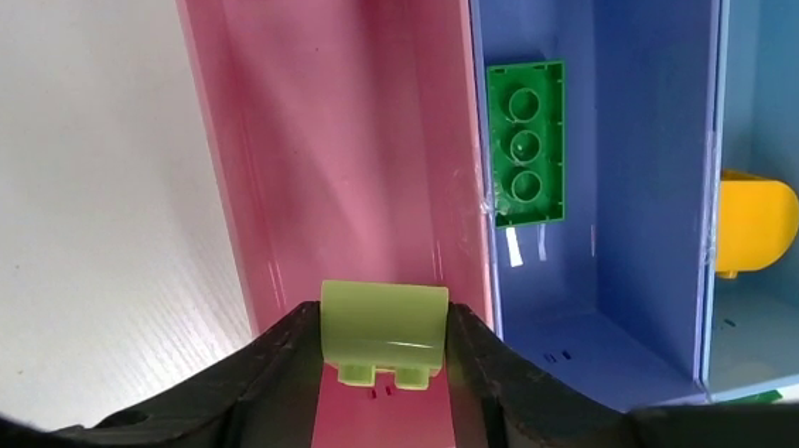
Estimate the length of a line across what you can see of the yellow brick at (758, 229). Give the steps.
Real size ≈ 3.9 cm
Edge pixels: (757, 270), (760, 177)
Size in the image = √((760 − 757)² + (270 − 177)²) = 93 px
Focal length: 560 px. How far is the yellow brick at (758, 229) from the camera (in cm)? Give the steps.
Depth = focal length × real size ÷ size in the image = 560 × 3.9 ÷ 93 = 23.5 cm
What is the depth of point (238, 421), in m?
0.075
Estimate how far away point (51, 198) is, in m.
0.208
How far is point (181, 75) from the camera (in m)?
0.203
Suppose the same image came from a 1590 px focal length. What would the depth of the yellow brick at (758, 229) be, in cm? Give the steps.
Depth = focal length × real size ÷ size in the image = 1590 × 3.9 ÷ 93 = 66.7 cm
